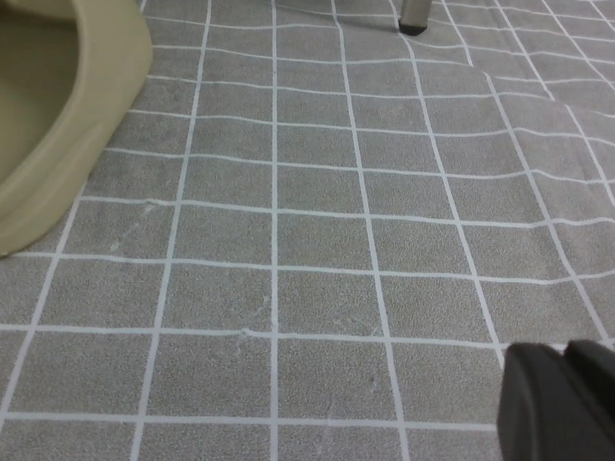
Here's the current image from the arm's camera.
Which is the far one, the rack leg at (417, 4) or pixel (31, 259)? The rack leg at (417, 4)
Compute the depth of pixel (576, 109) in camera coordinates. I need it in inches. Approx. 17.0 inches
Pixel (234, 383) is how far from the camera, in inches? Approx. 9.7 inches
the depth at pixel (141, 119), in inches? Approx. 14.5 inches
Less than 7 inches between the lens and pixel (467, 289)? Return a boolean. False
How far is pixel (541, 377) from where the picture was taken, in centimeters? Approx. 9.1 centimeters
